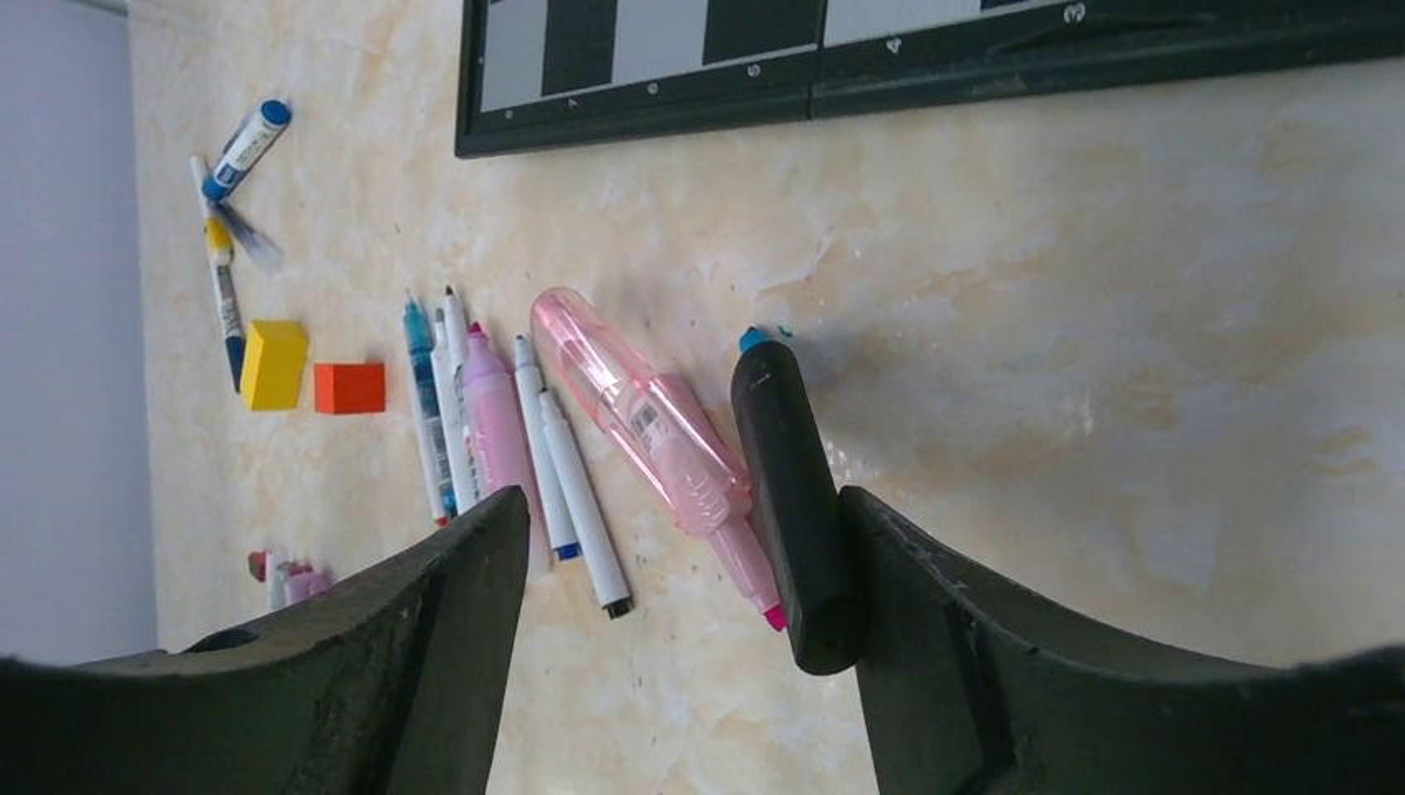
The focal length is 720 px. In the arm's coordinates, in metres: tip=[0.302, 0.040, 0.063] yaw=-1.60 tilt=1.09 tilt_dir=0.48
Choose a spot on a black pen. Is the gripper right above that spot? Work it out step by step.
Black pen: at (792, 497)
Spot straight below the gripper: (823, 483)
Gap right in the image ≈ 0.022 m (as if seen from straight overhead; perspective puts the point's pixel left of the landing spot)
Gap up in the image ≈ 0.002 m
Image right, in the arm's axes = (cos(yaw), sin(yaw)) = (cos(-1.60), sin(-1.60)) = (-0.029, -1.000)
Image up, in the arm's axes = (-sin(yaw), cos(yaw)) = (1.000, -0.029)
Move = gap right · image right + gap up · image up = 0.022 · (-0.029, -1.000) + 0.002 · (1.000, -0.029) = (0.001, -0.022) m
Goal = tip + move = (0.302, 0.040) + (0.001, -0.022) = (0.303, 0.018) m
Distance to move = √(0.001² + (-0.022)²) = 0.022 m
Lined up (within 0.02 m)? 0.022 ≥ 0.02, so no
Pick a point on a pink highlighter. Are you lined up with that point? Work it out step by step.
Pink highlighter: at (655, 423)
Spot straight below the gripper: (823, 483)
Gap right in the image ≈ -0.046 m
Gap up in the image ≈ 0.016 m
Image right, in the arm's axes = (cos(yaw), sin(yaw)) = (cos(-1.60), sin(-1.60)) = (-0.029, -1.000)
Image up, in the arm's axes = (-sin(yaw), cos(yaw)) = (1.000, -0.029)
Move = gap right · image right + gap up · image up = -0.046 · (-0.029, -1.000) + 0.016 · (1.000, -0.029) = (0.017, 0.046) m
Goal = tip + move = (0.302, 0.040) + (0.017, 0.046) = (0.319, 0.086) m
Distance to move = √(0.017² + 0.046²) = 0.049 m
Lined up (within 0.02 m)? 0.049 ≥ 0.02, so no
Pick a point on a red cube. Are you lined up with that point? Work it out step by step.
Red cube: at (348, 388)
Spot straight below the gripper: (823, 483)
Gap right in the image ≈ -0.256 m
Gap up in the image ≈ 0.029 m
Image right, in the arm's axes = (cos(yaw), sin(yaw)) = (cos(-1.60), sin(-1.60)) = (-0.029, -1.000)
Image up, in the arm's axes = (-sin(yaw), cos(yaw)) = (1.000, -0.029)
Move = gap right · image right + gap up · image up = -0.256 · (-0.029, -1.000) + 0.029 · (1.000, -0.029) = (0.036, 0.255) m
Goal = tip + move = (0.302, 0.040) + (0.036, 0.255) = (0.338, 0.295) m
Distance to move = √(0.036² + 0.255²) = 0.258 m
Lined up (within 0.02 m)? 0.258 ≥ 0.02, so no
